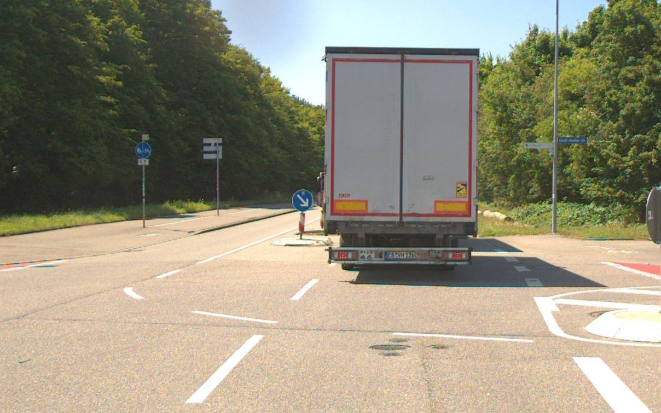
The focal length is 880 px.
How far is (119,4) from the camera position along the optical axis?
206ft

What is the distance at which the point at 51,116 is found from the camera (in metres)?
47.0

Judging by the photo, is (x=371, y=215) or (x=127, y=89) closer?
(x=371, y=215)

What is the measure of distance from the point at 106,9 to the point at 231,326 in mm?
52979

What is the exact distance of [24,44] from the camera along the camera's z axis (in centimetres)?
4469

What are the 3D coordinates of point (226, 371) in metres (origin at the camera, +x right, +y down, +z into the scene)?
(-0.86, 1.31, 7.55)

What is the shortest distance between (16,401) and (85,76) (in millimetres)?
47391

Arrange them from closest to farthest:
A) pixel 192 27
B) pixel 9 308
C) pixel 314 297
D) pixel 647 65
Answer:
pixel 9 308 < pixel 314 297 < pixel 647 65 < pixel 192 27

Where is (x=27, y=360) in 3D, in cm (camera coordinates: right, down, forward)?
(-271, 131, 826)

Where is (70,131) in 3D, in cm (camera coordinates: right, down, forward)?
(-1456, -403, 5124)

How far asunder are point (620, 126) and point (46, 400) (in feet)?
94.4

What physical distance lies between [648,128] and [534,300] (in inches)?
850

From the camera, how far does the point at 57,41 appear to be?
4491 cm

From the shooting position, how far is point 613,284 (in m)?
14.3

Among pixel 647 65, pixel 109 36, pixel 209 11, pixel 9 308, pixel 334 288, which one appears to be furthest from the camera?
pixel 209 11

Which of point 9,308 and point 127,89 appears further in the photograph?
point 127,89

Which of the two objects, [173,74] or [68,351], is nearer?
[68,351]

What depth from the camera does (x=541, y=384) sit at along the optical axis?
22.3ft

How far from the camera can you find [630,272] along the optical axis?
1663 cm

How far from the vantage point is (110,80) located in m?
51.3

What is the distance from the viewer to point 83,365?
8.00 m

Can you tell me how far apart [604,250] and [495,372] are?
52.1 ft

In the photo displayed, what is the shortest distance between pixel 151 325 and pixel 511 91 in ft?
153
